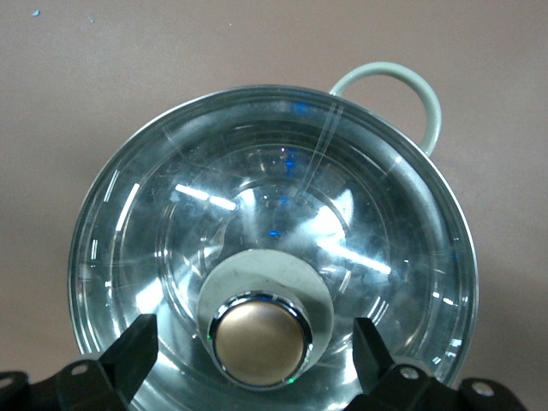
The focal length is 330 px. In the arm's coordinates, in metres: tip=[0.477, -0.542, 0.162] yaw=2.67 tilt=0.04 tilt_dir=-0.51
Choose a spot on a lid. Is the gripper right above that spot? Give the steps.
Lid: at (265, 209)
Where the gripper would land: (255, 334)
Gap right in the image ≈ 0.002 m
Gap up in the image ≈ 0.058 m
Image right, in the arm's axes = (cos(yaw), sin(yaw)) = (cos(2.67), sin(2.67)) = (-0.891, 0.454)
Image up, in the arm's axes = (-sin(yaw), cos(yaw)) = (-0.454, -0.891)
Move = gap right · image right + gap up · image up = 0.002 · (-0.891, 0.454) + 0.058 · (-0.454, -0.891) = (-0.028, -0.051) m
New position = tip + move = (0.477, -0.542) + (-0.028, -0.051) = (0.449, -0.593) m
Length of the move = √((-0.028)² + (-0.051)²) = 0.058 m
Lined up (within 0.02 m)? 0.058 ≥ 0.02, so no
